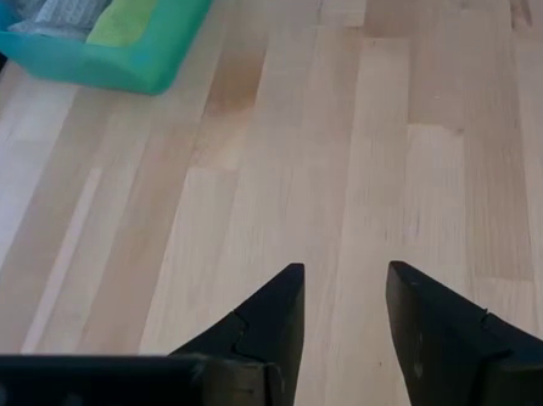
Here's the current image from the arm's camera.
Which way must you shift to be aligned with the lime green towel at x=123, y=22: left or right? Left
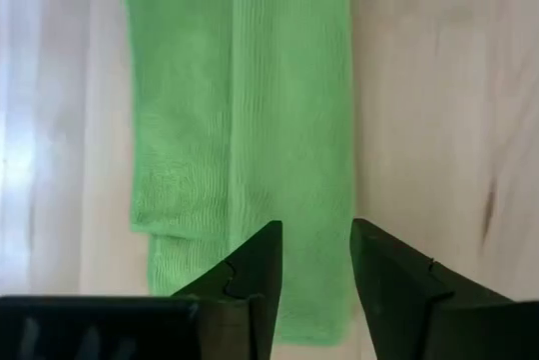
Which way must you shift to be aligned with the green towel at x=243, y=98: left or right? Left
